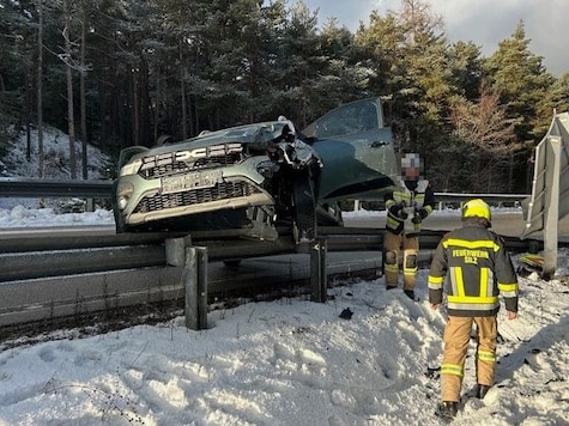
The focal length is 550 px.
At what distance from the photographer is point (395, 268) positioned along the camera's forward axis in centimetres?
641

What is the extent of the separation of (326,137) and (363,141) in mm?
471

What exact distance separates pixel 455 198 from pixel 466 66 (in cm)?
1884

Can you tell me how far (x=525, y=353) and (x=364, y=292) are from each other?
5.94 ft

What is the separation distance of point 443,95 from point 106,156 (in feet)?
79.9

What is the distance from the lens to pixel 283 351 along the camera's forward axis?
3958 mm

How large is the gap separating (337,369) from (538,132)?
4016 centimetres

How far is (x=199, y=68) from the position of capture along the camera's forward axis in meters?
30.8

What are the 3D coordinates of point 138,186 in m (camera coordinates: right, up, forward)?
(-1.28, 0.24, 4.81)

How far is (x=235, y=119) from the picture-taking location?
30.2 m

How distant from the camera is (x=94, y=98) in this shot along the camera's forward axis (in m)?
47.5

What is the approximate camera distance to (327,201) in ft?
20.7

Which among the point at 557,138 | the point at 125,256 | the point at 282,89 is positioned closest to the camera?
the point at 125,256

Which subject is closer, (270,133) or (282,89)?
(270,133)

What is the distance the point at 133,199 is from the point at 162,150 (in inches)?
19.6

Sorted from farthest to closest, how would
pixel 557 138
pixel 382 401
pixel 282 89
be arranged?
pixel 282 89
pixel 557 138
pixel 382 401

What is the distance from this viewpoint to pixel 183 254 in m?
4.41

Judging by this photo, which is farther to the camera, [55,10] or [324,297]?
[55,10]

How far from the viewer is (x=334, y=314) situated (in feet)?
16.5

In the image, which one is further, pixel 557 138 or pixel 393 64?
pixel 393 64

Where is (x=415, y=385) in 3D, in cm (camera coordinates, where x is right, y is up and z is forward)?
(97, -128, 402)

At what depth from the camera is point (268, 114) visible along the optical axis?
28429 millimetres

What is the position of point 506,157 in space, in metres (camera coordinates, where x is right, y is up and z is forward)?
(14.98, 3.77, 36.60)
